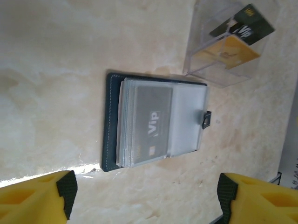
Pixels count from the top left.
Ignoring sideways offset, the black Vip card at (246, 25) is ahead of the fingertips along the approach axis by 7 inches.
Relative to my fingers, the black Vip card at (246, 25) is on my right.
